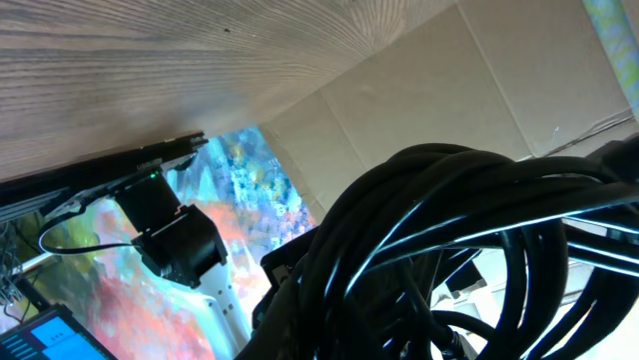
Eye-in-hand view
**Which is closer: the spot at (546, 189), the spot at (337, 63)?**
the spot at (546, 189)

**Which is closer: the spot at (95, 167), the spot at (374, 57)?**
the spot at (95, 167)

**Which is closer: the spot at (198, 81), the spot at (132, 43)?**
the spot at (132, 43)

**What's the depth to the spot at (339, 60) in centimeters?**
about 62.0 centimeters

